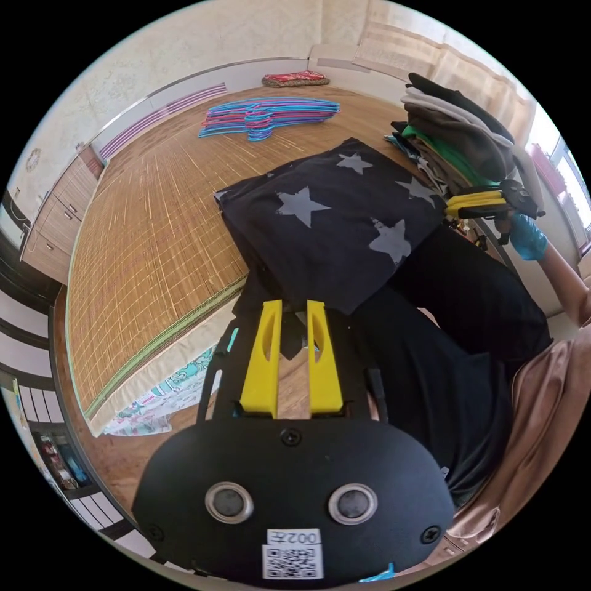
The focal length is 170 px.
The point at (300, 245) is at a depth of 21.6 centimetres.
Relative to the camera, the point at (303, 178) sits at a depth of 26.4 centimetres.
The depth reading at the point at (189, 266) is 24.3 centimetres.
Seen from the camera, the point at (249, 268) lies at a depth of 23.0 centimetres.
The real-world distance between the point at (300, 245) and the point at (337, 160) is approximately 24.5 centimetres.
